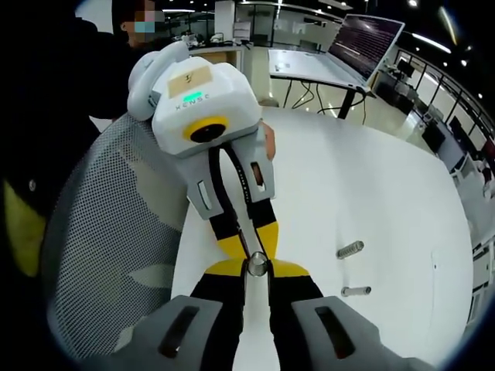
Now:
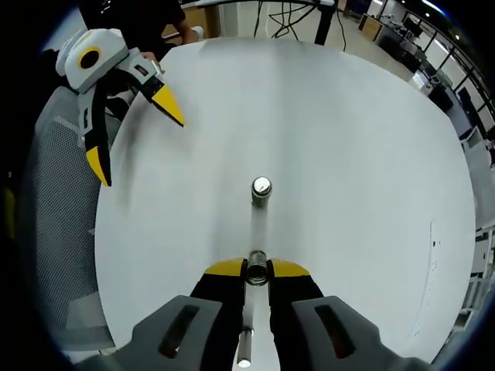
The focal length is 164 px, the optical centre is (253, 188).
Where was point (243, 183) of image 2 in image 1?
[328, 244]
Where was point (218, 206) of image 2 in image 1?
[315, 261]
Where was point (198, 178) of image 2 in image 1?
[298, 242]
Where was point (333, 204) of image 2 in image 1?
[375, 252]
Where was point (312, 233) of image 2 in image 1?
[366, 270]
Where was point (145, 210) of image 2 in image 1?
hidden
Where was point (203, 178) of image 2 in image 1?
[302, 242]
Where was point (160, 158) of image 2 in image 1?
hidden
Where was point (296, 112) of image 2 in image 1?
[350, 191]
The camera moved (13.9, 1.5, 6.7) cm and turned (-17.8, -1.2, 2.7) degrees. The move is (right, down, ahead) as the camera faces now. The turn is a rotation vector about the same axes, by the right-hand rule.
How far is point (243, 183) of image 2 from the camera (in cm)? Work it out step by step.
Same point in image 1: (328, 244)
Lens distortion: too large to triangulate
Estimated depth ≈ 17.7 cm
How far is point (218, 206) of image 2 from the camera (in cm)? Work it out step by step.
Same point in image 1: (315, 261)
Lens distortion: too large to triangulate
Estimated depth ≈ 17.0 cm
